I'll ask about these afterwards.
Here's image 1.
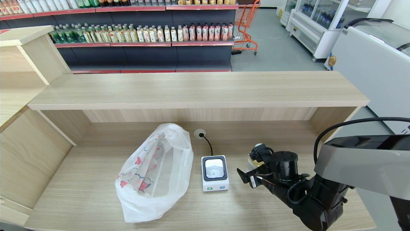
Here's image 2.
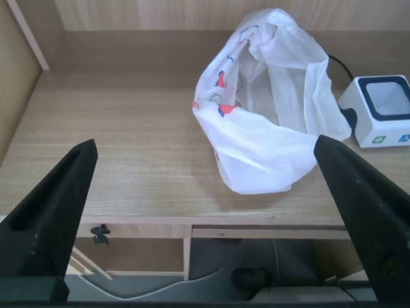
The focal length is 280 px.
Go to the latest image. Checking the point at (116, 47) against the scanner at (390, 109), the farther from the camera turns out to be the point at (116, 47).
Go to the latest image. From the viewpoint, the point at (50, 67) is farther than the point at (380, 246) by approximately 48.7 cm.
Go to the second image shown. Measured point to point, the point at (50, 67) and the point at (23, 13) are 11.8 cm apart.
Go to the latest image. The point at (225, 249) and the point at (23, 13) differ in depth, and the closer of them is the point at (23, 13).
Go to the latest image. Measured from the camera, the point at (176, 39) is 66.5 cm away.
